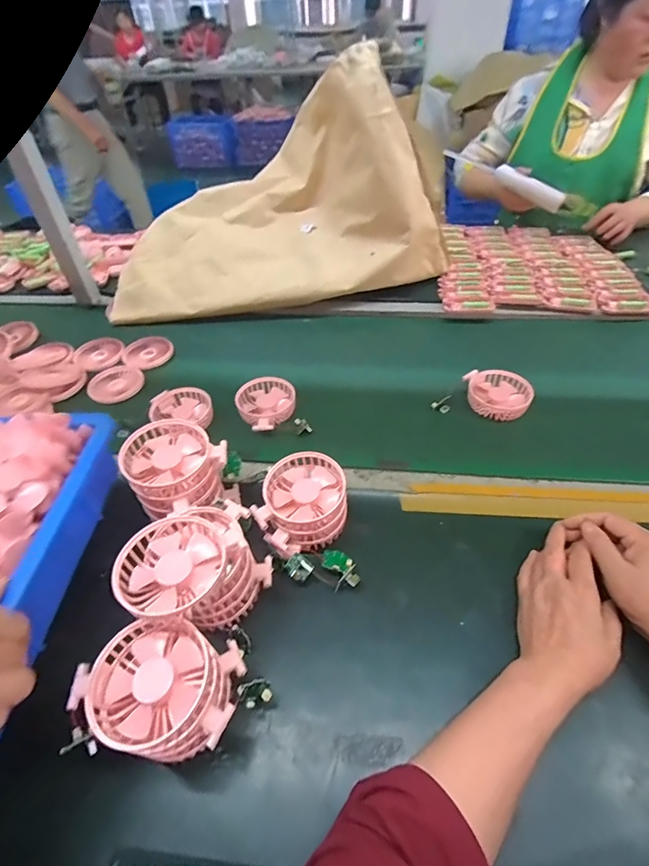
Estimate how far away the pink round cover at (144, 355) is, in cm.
77.8
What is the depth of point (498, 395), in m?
0.631
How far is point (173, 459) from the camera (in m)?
0.442
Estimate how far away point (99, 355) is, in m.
0.780
